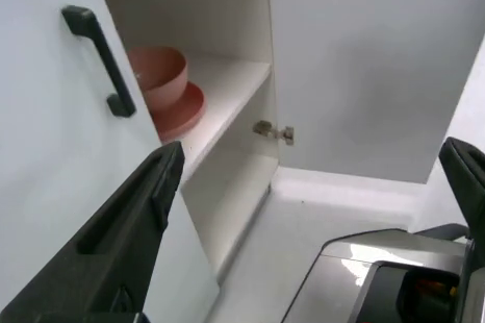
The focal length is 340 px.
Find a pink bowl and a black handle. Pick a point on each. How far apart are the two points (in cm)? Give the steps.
Pink bowl: at (158, 63), depth: about 61.4 cm
Black handle: at (79, 16), depth: about 25.5 cm
Offset across the image: about 11.4 cm
Depth offset = 61.4 - 25.5 = 35.9 cm
Straight-line distance = sqrt(offset across the image^2 + depth offset^2) = sqrt(11.4^2 + 35.9^2) = 37.7 cm
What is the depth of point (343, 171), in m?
0.901
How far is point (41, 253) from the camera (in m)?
0.276
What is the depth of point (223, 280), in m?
0.811
